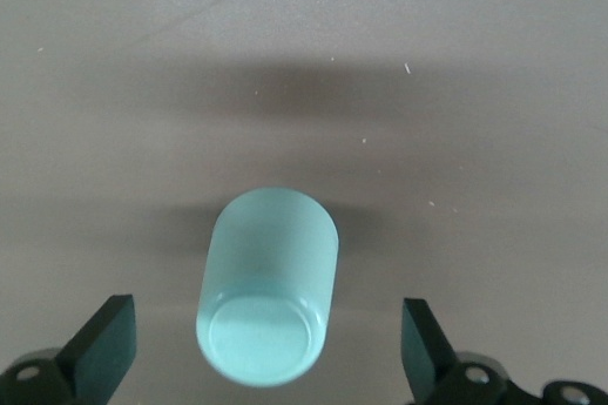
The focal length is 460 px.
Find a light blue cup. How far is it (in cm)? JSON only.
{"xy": [265, 301], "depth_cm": 18.4}
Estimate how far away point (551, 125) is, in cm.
25.0
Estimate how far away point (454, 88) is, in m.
0.25
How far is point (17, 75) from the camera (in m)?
0.25
